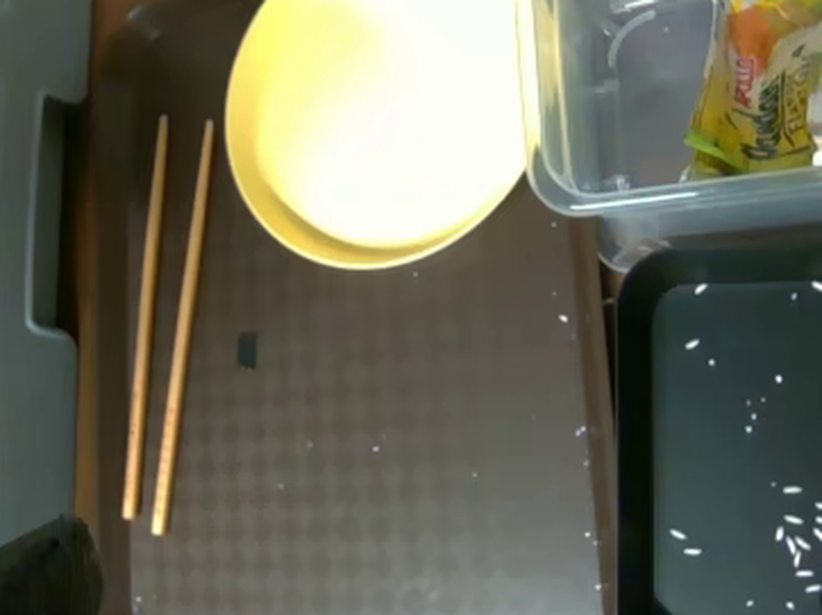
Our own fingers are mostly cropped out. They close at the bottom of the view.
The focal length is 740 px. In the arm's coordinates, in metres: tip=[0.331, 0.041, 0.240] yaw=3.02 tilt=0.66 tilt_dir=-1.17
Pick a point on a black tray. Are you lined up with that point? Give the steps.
Black tray: pixel (709, 475)
Spot straight below the gripper: (662, 466)
Offset right in the image ≈ 0.019 m
Offset up in the image ≈ -0.003 m
Image right, in the arm's axes = (cos(yaw), sin(yaw)) = (cos(3.02), sin(3.02)) = (-0.993, 0.121)
Image up, in the arm's axes = (-sin(yaw), cos(yaw)) = (-0.121, -0.993)
Move = offset right × image right + offset up × image up = 0.019 × (-0.993, 0.121) + (-0.003) × (-0.121, -0.993) = (-0.019, 0.005) m
Target = tip + move = (0.331, 0.041) + (-0.019, 0.005) = (0.312, 0.046) m
Length of the move = √((-0.019)² + 0.005²) = 0.01965 m
Lined up (within 0.02 m)? 0.01965 < 0.02, so yes
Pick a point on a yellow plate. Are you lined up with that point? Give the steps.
Yellow plate: pixel (375, 125)
Spot straight below the gripper: (662, 466)
Offset right in the image ≈ -0.140 m
Offset up in the image ≈ 0.174 m
Image right, in the arm's axes = (cos(yaw), sin(yaw)) = (cos(3.02), sin(3.02)) = (-0.993, 0.121)
Image up, in the arm's axes = (-sin(yaw), cos(yaw)) = (-0.121, -0.993)
Move = offset right × image right + offset up × image up = -0.140 × (-0.993, 0.121) + 0.174 × (-0.121, -0.993) = (0.118, -0.190) m
Target = tip + move = (0.331, 0.041) + (0.118, -0.190) = (0.449, -0.149) m
Length of the move = √(0.118² + (-0.190)²) = 0.224 m
Lined up (within 0.02 m)? 0.224 ≥ 0.02, so no
